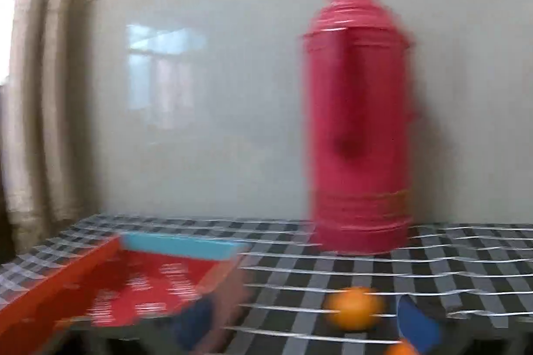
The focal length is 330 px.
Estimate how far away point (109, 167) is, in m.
0.618
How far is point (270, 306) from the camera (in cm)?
30.1
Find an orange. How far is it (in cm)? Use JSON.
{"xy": [355, 307], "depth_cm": 25.0}
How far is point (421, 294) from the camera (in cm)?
30.2
